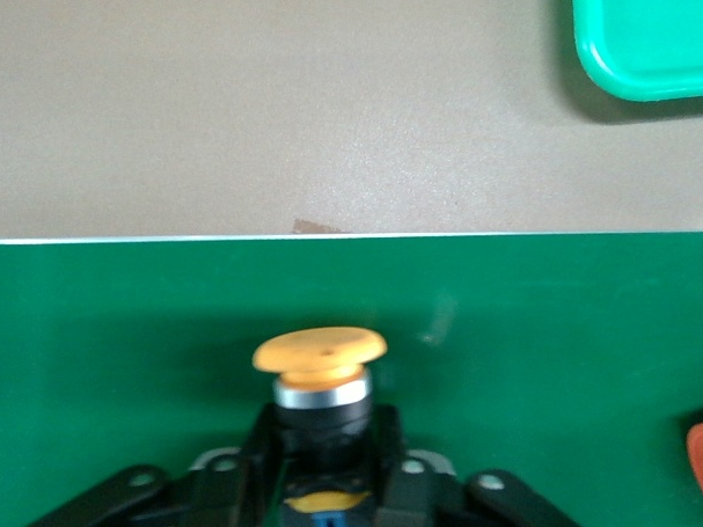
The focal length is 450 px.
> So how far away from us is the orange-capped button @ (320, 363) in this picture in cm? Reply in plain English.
I'd say 12.9 cm.
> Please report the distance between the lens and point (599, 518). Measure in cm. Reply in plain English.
It's about 15.3 cm away.
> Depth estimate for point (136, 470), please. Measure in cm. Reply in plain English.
That's 11.3 cm.
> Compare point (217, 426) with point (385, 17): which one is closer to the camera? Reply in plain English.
Point (217, 426) sits closer.
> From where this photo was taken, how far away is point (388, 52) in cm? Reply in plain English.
22.4 cm or so.
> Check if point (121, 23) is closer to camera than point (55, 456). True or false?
false
